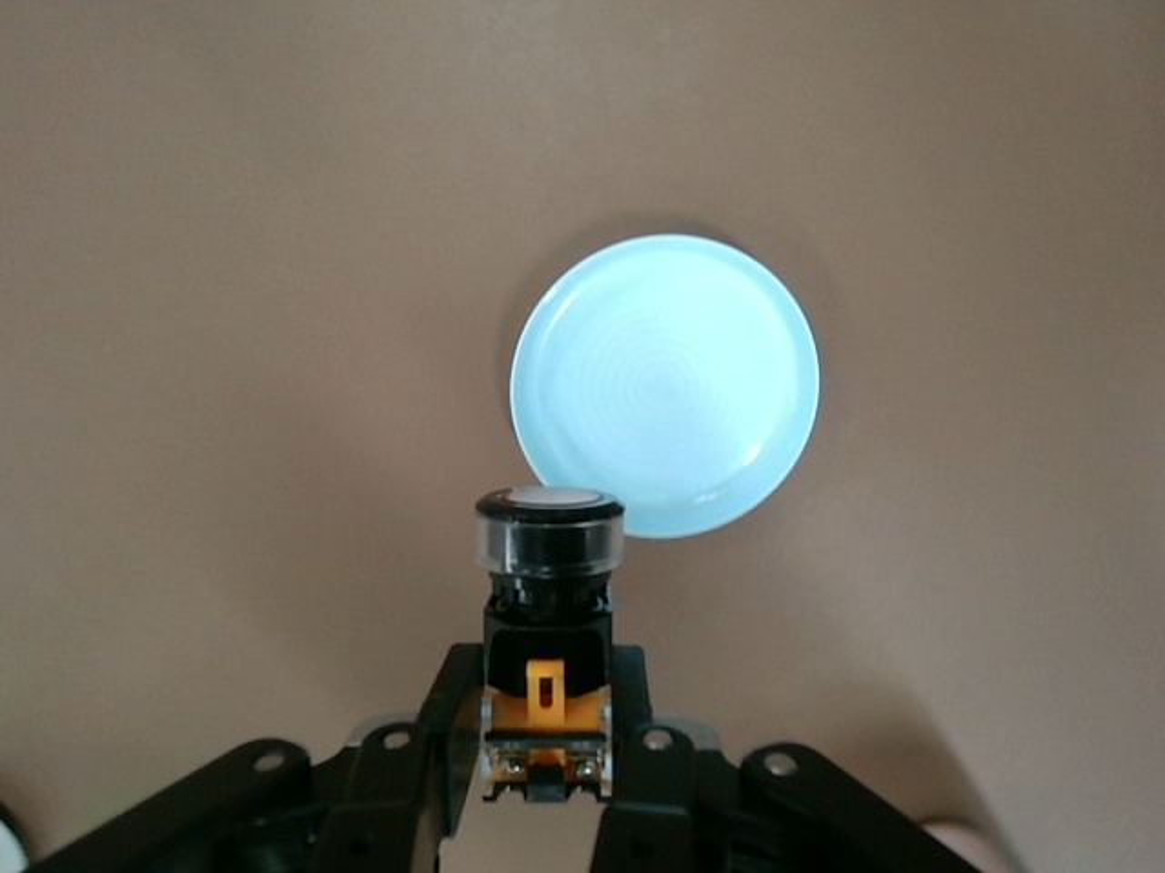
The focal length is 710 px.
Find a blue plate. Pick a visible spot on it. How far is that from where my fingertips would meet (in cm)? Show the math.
Where the fingertips would meet: at (544, 710), depth ≈ 16.4 cm
Blue plate: at (665, 373), depth ≈ 43.5 cm
Forward = object depth - fingertip depth = 43.5 - 16.4 = 27.1 cm
Right of the fingertips ≈ 5.8 cm
Down from the fingertips ≈ -10.6 cm
Distance = √(forward² + right² + down²) = √(27.1² + 5.8² + (-10.6)²) = 29.7 cm
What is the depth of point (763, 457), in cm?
44.6
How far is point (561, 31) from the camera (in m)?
0.39
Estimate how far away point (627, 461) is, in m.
0.45
